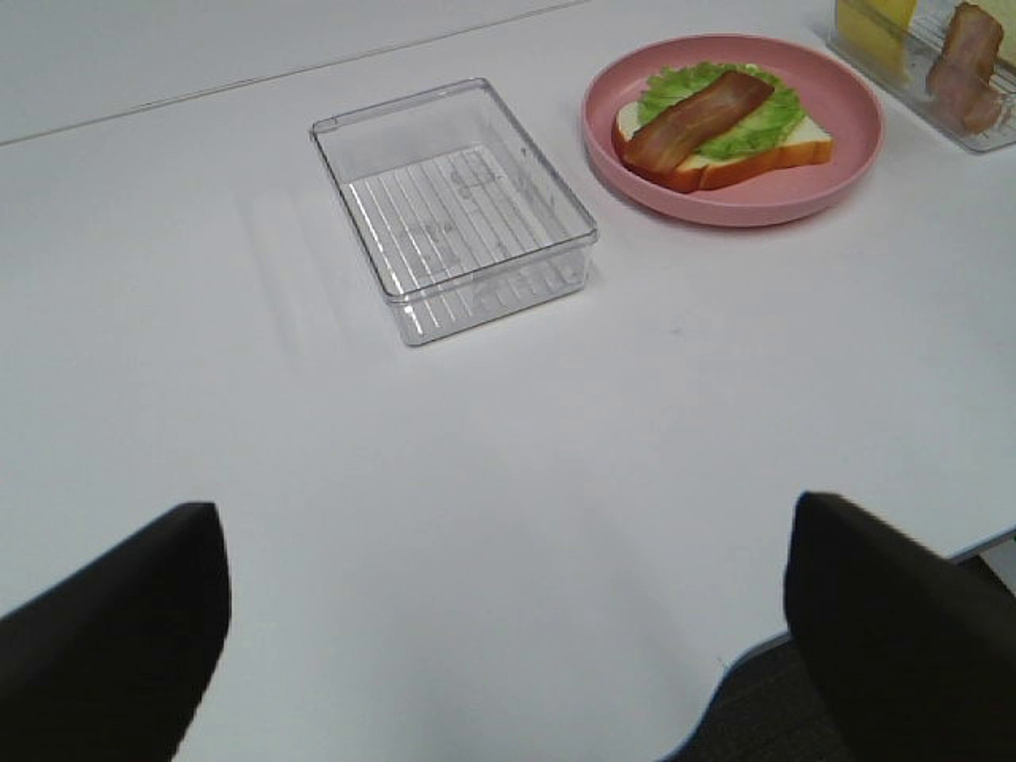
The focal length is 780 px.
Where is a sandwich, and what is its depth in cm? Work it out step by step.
Position in the image: (710, 126)
Opposite edges: (613, 142), (803, 109)
Apparent span = √((803 - 613)² + (142 - 109)²) = 193 px
Physical span ≈ 13.4 cm
Distance from the camera = focal length · physical span / apparent span = 780 · 13.4 / 193 = 54.2 cm
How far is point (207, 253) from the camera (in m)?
0.536
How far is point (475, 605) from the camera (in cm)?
36.7
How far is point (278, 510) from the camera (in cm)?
40.5
